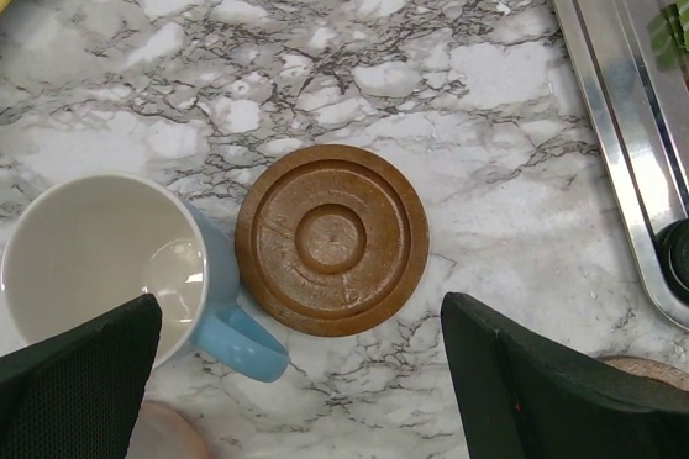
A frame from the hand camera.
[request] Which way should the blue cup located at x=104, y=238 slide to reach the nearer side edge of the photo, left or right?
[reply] left
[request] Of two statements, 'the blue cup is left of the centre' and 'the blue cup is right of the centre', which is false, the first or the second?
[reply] the second
